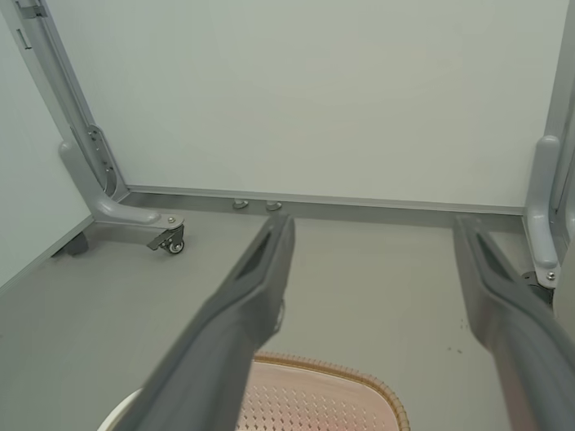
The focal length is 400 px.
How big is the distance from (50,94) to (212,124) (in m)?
0.299

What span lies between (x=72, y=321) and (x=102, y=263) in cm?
16.0

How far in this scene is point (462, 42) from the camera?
1.970 feet

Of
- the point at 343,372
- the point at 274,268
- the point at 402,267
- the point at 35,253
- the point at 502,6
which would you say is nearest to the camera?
the point at 274,268

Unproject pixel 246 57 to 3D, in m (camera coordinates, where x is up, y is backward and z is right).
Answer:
(0.294, -0.751, -0.075)

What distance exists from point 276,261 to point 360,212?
0.855m

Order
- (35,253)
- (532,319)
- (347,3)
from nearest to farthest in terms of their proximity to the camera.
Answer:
(532,319), (347,3), (35,253)

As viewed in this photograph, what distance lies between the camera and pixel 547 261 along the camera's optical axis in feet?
2.008

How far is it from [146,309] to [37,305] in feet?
0.776

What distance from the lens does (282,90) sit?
2.508 feet

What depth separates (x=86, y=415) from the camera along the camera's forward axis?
0.653 m

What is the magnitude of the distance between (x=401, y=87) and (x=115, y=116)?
0.631 meters

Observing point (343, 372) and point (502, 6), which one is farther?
point (502, 6)

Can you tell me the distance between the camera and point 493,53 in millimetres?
592

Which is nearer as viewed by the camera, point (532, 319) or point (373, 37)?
point (532, 319)

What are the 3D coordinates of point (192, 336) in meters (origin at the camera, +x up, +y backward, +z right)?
(-0.021, -0.076, -0.016)

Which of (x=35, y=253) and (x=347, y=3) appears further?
(x=35, y=253)

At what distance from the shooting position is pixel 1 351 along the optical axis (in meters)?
0.797

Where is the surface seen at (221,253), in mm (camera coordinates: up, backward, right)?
(-82, -904, -137)

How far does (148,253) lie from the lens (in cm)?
94.8

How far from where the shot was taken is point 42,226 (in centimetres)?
84.8

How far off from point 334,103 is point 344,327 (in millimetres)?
404

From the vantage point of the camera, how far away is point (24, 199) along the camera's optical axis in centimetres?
81.1
